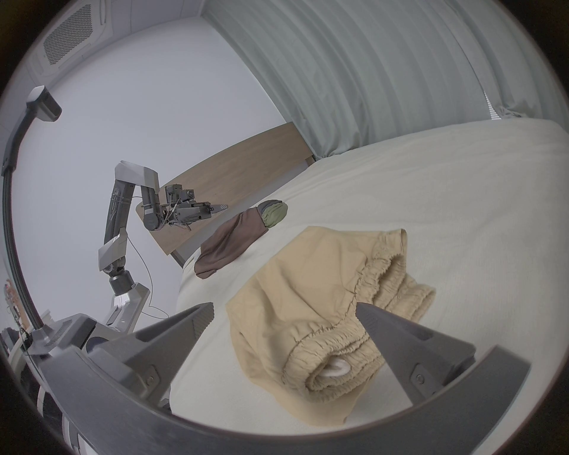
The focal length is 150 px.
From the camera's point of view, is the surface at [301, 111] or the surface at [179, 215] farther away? surface at [301, 111]
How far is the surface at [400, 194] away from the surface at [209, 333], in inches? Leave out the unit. 19
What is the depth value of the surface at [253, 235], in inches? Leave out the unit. 22
